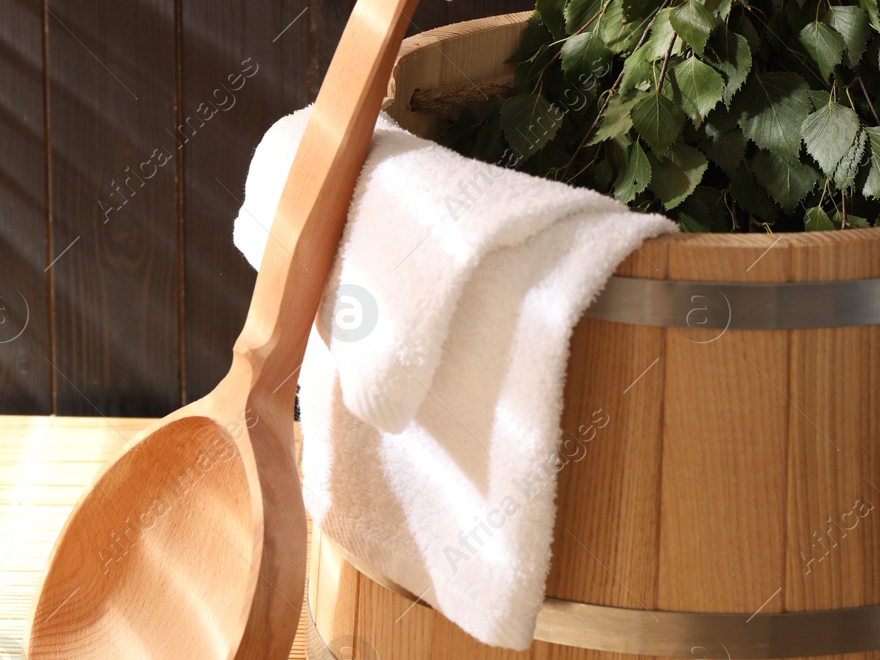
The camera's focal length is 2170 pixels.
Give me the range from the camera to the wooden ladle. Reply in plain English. Approximately 36 inches.
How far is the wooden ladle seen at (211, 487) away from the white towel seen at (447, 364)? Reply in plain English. 5 inches
